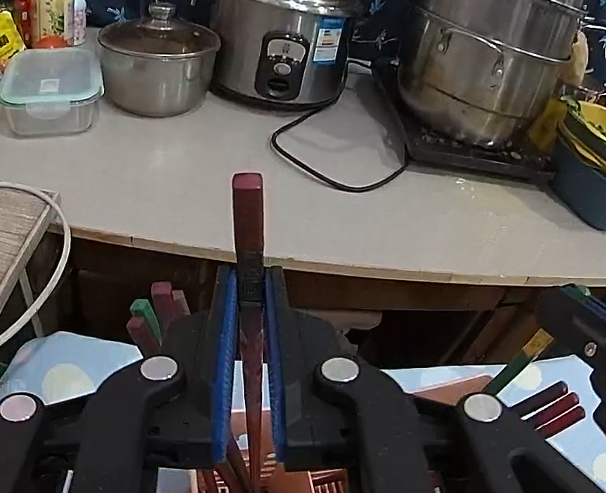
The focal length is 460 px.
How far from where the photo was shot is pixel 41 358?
36.5 cm

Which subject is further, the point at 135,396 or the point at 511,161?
the point at 511,161

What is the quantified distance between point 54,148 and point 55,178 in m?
0.067

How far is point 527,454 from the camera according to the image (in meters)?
0.064

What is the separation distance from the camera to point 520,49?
541 millimetres

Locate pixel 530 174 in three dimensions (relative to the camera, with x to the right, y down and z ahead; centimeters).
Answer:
(38.3, -10.3, 69.9)

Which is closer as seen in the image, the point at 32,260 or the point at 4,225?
the point at 4,225

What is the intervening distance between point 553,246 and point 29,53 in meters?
0.843

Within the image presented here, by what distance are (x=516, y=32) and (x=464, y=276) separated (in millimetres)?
336

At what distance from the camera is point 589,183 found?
0.629 meters

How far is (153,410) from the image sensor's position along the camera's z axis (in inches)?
2.99

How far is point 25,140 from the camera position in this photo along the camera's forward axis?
524 mm

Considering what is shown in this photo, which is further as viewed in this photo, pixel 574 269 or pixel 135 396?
pixel 574 269

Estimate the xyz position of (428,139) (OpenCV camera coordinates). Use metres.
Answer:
(0.193, -0.155, 0.668)

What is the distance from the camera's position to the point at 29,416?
0.066 m

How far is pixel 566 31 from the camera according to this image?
0.546 m

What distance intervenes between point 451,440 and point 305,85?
66.8 centimetres

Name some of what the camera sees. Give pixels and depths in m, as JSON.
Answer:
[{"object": "grey counter", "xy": [189, 183], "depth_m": 0.540}, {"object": "rice cooker", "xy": [287, 25], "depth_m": 0.607}, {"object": "dark red chopstick", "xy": [247, 228], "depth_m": 0.112}]
